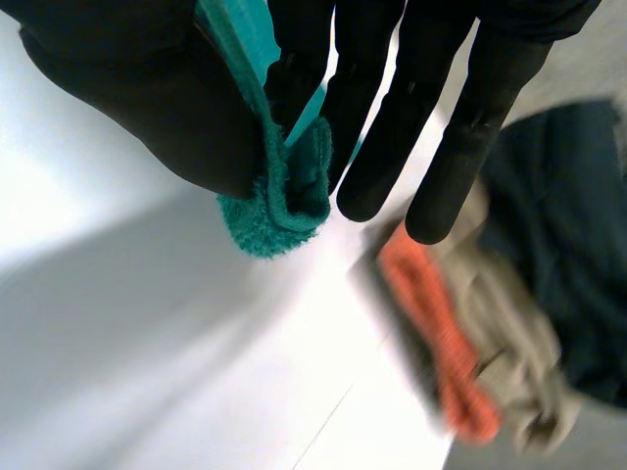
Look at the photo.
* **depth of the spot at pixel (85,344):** 20 cm
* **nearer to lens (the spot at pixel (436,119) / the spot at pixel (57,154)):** The spot at pixel (57,154)
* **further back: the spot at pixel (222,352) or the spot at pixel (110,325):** The spot at pixel (222,352)
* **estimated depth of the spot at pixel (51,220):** 21 cm
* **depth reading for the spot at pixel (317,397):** 29 cm
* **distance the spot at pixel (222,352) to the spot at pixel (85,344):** 8 cm
